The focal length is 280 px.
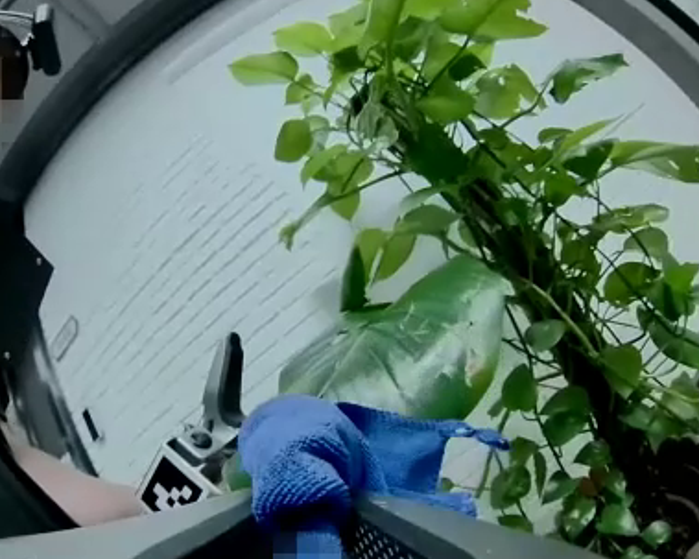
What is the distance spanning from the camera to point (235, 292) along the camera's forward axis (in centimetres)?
90.9

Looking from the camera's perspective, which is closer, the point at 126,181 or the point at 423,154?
the point at 423,154

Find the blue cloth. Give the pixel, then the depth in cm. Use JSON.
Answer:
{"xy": [321, 454], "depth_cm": 8.0}

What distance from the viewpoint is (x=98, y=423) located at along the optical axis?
0.835 meters

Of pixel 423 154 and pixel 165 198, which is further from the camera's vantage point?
pixel 165 198

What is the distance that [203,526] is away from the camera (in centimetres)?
4.8

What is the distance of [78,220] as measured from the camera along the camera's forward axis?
116.5cm

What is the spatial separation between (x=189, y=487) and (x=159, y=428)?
97.4 centimetres

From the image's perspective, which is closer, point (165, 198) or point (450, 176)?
point (450, 176)

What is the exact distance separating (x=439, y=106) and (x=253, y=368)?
0.819m

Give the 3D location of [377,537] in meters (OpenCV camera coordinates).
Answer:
(0.011, 0.074, 0.060)

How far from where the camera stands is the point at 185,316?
91.0 centimetres

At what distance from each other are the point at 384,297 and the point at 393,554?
0.796 meters

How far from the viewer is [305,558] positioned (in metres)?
0.055

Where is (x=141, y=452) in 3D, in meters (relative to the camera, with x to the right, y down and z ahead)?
(-0.833, 0.658, 0.782)

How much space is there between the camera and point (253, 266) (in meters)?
0.926

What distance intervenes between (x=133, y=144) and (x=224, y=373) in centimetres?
162.9

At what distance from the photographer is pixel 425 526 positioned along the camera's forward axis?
5.7 centimetres
